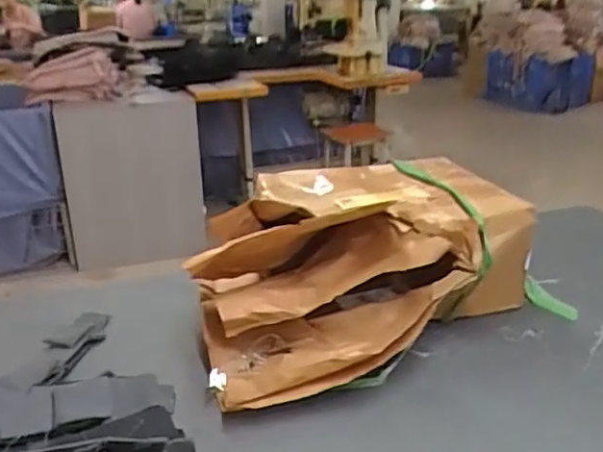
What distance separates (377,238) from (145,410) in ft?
1.192

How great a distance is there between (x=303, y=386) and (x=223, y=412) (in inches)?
3.61

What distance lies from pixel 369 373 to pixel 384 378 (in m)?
0.023

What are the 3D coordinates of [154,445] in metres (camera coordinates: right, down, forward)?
(-0.128, 0.192, 0.539)

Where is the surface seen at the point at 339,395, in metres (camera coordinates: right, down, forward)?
(0.042, 0.186, 0.684)

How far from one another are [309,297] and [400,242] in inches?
5.37

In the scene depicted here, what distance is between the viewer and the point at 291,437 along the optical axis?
63.9cm

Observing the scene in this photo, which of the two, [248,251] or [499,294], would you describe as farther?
[499,294]

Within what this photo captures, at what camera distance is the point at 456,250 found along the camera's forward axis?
30.90 inches

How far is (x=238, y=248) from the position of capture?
74.6 cm

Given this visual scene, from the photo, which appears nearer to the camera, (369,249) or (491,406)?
(491,406)

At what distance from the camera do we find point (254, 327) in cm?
76.1

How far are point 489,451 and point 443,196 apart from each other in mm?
347

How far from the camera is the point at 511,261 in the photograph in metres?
0.842

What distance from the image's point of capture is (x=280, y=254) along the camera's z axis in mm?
838

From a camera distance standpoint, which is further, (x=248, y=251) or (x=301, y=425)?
(x=248, y=251)

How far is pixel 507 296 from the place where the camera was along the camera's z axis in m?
0.872

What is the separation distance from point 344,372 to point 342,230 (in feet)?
0.743

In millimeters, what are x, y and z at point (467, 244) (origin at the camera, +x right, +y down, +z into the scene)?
(209, 24, 791)

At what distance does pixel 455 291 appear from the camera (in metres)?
0.793

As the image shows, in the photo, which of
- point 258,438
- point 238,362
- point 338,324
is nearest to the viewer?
point 258,438

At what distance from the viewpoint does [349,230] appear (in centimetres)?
83.3

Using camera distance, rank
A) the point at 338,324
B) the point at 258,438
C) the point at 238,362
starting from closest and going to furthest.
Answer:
the point at 258,438, the point at 238,362, the point at 338,324
